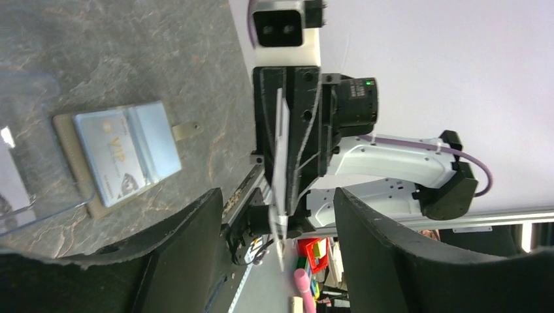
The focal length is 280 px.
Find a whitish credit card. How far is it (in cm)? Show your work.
Position in the image: (102, 126)
Endpoints: (97, 112), (127, 197)
Size in pixels = √((127 - 97)² + (197 - 112)²) = 90 px
True size ≈ 9.4 cm
Distance = focal length × true size / size in pixels = 280 × 9.4 / 90 = 29.2 cm
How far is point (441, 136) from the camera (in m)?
0.43
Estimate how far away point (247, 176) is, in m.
0.66
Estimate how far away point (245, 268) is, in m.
0.57
